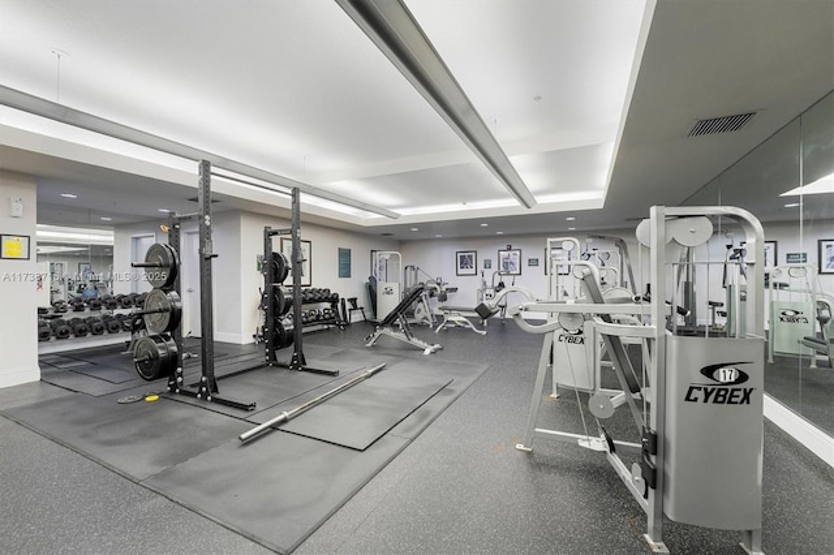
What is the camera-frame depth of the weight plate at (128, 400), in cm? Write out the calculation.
Opposite edges: (117, 402), (143, 397)
Physical size across the view ≈ 26.3 cm
Size in pixels = sqrt((143 - 117)^2 + (402 - 397)^2) = 26 px
Focal length ≈ 340 px
Depth = focal length * physical size / size in pixels = 340 * 26.3 / 26 = 343.9 cm
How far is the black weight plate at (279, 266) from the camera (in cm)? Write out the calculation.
Opposite edges: (281, 252), (281, 284)
Physical size across the view ≈ 39.8 cm
Size in pixels = 284 - 252 = 32 px
Depth = focal length * physical size / size in pixels = 340 * 39.8 / 32 = 422.9 cm
